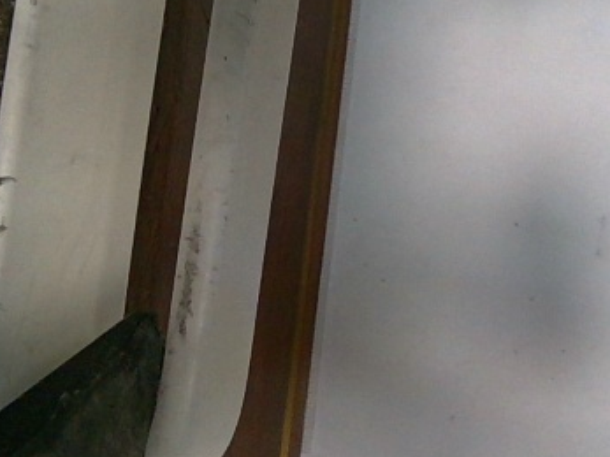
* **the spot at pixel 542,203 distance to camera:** 0.239 m
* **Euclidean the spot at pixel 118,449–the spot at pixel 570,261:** 0.184 m
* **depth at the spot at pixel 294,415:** 0.271 m
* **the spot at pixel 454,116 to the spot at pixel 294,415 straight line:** 0.128 m
